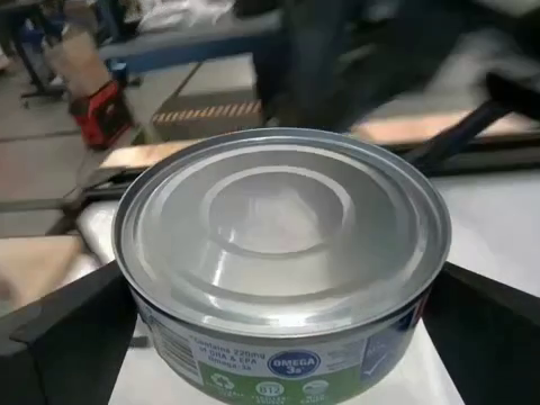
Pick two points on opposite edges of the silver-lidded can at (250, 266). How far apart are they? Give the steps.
True size ~ 7.2 cm
Edge pixels: (120, 266), (441, 266)
Size in pixels = 441 - 120 = 321 px
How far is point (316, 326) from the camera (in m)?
0.073
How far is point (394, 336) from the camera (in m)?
0.080
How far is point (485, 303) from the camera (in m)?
0.077
